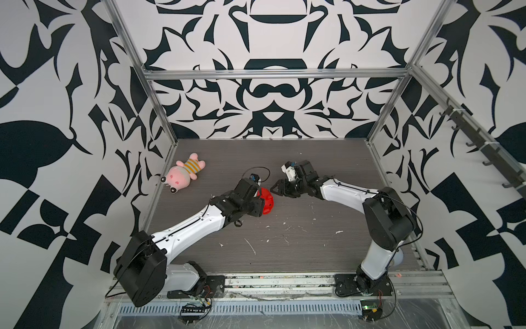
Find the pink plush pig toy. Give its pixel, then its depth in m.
(180, 176), 0.977 m
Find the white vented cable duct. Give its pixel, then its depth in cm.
(219, 307), 71.6 cm
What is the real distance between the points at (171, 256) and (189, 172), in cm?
61.8
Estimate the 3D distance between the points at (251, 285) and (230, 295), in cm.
8.3
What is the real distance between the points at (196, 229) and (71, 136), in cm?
47.3
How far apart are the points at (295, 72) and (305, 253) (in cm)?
79.8
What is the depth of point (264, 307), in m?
0.716
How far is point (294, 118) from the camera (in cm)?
116.4
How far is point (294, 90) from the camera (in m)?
1.037
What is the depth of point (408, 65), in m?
0.927
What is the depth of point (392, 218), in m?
0.511
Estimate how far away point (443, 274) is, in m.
0.783
